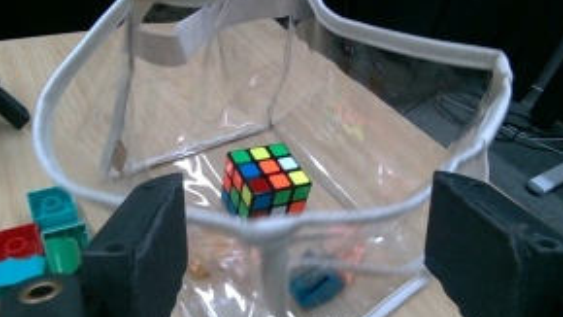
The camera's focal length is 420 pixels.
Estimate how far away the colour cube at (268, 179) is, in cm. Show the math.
Physical size ~ 7.3 cm
Opposite edges: (224, 184), (307, 176)
Apparent size = sqrt((307 - 224)**2 + (184 - 176)**2) = 83 px
Depth = focal length * physical size / apparent size = 420 * 7.3 / 83 = 36.9 cm
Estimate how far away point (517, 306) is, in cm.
6.8
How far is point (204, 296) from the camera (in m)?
0.325
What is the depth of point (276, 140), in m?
0.480
